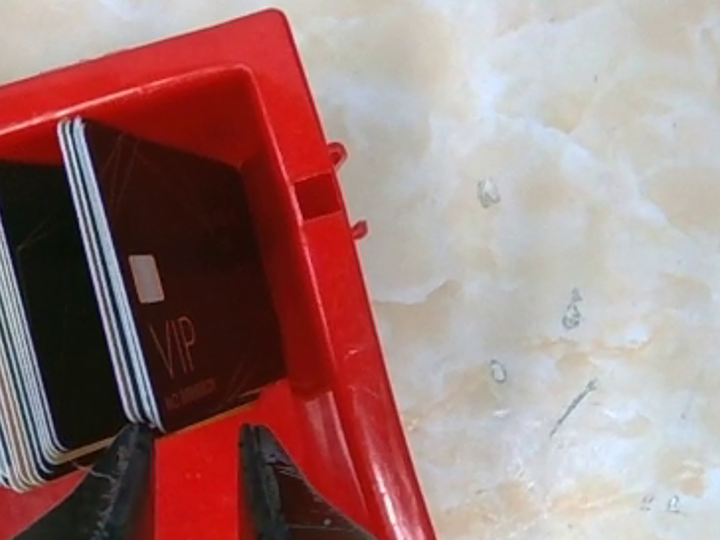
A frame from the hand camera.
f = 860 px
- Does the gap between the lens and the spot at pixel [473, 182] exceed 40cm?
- No.
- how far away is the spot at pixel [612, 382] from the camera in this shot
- It's roughly 24cm from the lens.
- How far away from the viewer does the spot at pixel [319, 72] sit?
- Around 23cm.
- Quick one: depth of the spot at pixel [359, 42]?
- The spot at pixel [359, 42] sits about 24cm away.
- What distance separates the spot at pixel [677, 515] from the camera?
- Roughly 24cm.
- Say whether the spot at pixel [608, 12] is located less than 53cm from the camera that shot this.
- Yes.
